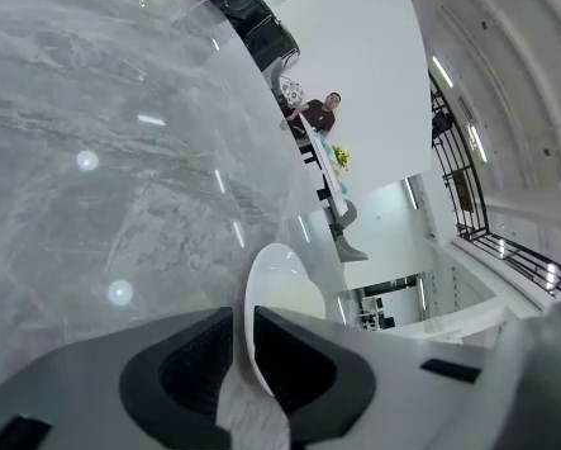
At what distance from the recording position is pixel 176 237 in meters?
0.107

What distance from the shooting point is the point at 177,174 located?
120mm

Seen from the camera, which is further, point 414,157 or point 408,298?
point 408,298

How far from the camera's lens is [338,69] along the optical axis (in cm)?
247.0

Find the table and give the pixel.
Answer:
(62,141)

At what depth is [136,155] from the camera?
92mm

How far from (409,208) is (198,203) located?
5.469 m

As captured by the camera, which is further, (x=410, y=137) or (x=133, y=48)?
(x=410, y=137)

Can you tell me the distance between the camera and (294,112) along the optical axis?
8.376 ft

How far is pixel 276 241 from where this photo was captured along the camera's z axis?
230 mm

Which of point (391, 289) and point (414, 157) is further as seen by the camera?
point (391, 289)

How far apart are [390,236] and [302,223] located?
522.3 centimetres

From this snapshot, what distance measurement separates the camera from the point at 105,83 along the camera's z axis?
7.4 cm

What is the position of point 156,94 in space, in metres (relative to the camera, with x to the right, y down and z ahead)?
(-0.098, -0.108, 0.115)

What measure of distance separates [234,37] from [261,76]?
170 millimetres

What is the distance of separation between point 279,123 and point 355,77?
302.5cm

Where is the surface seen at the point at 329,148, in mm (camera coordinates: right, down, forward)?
(402, -591, 1453)

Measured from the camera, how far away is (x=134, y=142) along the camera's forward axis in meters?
0.092
